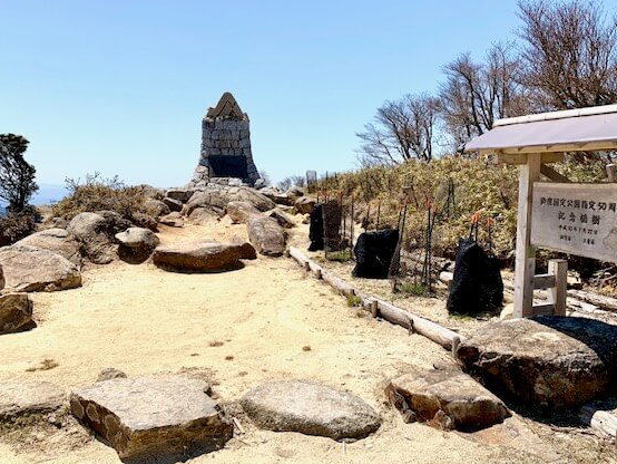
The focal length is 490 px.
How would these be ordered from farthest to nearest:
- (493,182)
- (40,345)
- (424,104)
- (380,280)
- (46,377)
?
(424,104) > (493,182) > (380,280) > (40,345) > (46,377)

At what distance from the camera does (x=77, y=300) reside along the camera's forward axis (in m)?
7.44

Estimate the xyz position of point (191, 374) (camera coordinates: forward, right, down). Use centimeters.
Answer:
(459, -109, 132)

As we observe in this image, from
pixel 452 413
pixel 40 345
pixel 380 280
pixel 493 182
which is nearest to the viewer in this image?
pixel 452 413

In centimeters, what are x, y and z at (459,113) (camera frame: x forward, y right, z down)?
(2570, 795, -624)

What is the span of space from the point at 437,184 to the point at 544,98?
13.8 feet

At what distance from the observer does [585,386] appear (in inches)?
143

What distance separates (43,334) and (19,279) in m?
2.27

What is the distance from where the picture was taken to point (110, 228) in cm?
1090

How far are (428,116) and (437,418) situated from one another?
94.5 ft

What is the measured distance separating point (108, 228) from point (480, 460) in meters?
9.59

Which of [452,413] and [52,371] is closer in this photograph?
[452,413]

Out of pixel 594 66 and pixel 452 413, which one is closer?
pixel 452 413

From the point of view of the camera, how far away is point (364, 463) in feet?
10.3

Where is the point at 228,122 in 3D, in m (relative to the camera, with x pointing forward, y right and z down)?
(22.06, -3.52, -4.86)

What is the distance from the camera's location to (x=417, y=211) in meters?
12.1

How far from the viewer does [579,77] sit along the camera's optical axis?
12951 millimetres

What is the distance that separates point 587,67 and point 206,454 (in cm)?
1400

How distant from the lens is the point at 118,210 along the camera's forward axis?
11961mm

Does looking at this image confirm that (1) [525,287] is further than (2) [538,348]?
Yes

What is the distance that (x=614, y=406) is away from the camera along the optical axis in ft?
11.7

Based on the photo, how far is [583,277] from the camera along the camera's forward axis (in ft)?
23.2

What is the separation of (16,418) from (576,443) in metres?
4.01
